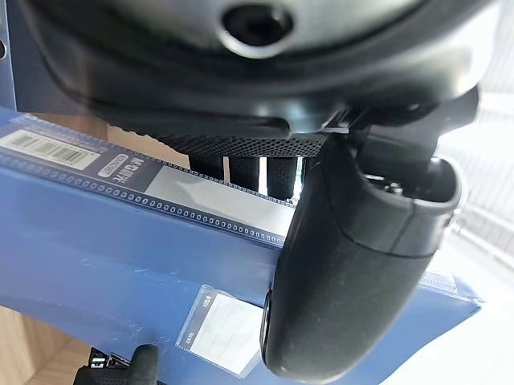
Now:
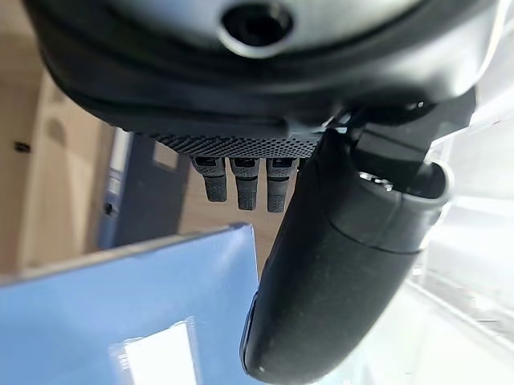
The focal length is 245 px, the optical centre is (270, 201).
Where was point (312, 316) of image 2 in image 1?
on the gripper
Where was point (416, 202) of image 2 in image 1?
on the gripper
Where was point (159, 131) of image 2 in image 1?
on the gripper
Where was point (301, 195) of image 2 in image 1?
on the gripper
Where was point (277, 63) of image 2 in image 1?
on the gripper
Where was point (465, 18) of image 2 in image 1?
on the gripper
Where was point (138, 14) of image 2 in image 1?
on the gripper
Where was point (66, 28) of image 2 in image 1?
on the gripper
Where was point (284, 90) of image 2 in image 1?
on the gripper
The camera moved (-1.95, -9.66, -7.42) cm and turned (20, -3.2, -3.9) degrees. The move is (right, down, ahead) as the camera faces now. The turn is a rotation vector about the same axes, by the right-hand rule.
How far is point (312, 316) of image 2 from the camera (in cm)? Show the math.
Same point in image 1: it moves with the camera, so can't triangulate
Estimated depth ≈ 6.8 cm
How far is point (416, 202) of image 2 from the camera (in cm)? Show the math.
Same point in image 1: it moves with the camera, so can't triangulate
Estimated depth ≈ 5.3 cm
